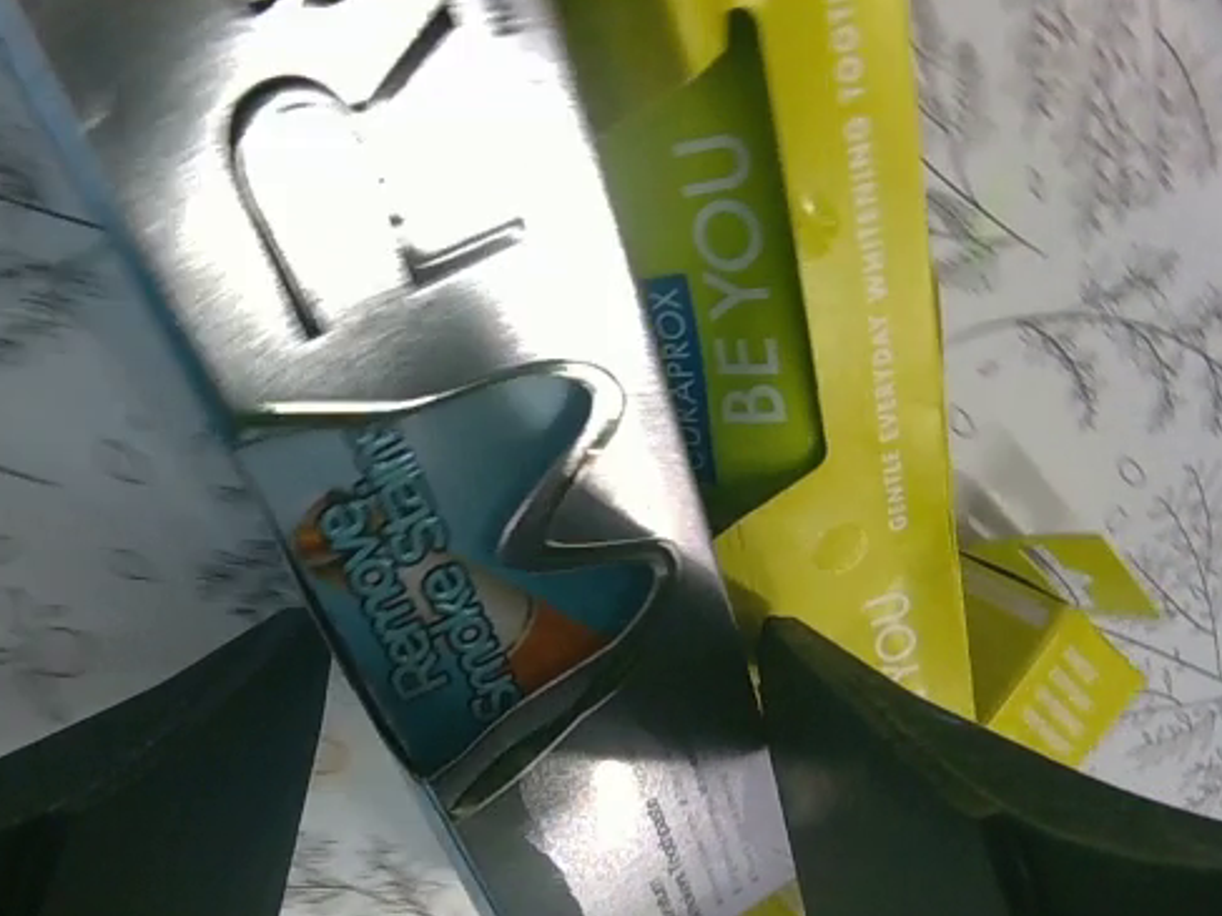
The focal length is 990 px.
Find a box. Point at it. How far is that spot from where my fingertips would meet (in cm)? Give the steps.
Where the fingertips would meet: at (538, 638), depth ≈ 14.9 cm
Box: at (319, 109), depth ≈ 9.0 cm
Forward = object depth − fingertip depth = 9.0 − 14.9 = -5.9 cm
Right of the fingertips ≈ -1.9 cm
Down from the fingertips ≈ -5.5 cm
Distance = √(forward² + right² + down²) = √((-5.9)² + (-1.9)² + (-5.5)²) = 8.3 cm
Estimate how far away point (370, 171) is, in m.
0.093
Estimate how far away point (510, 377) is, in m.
0.105
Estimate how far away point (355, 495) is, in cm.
10.4
